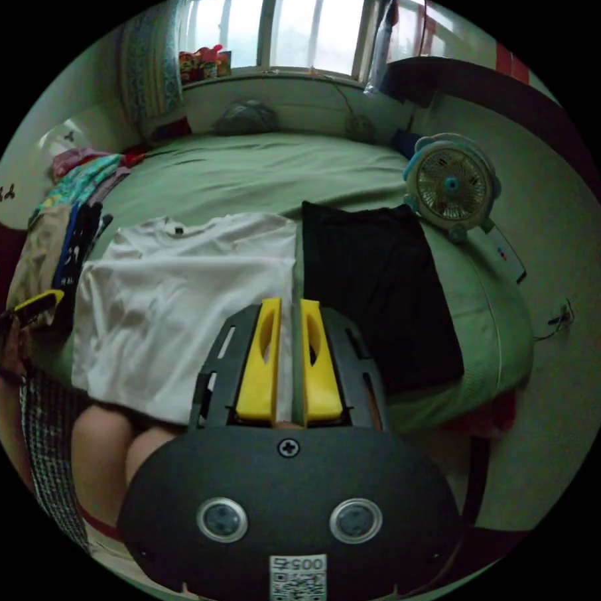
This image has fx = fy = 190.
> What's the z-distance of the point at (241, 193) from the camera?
0.488 m
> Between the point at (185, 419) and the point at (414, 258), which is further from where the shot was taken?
the point at (414, 258)
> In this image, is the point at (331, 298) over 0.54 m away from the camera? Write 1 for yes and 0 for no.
0
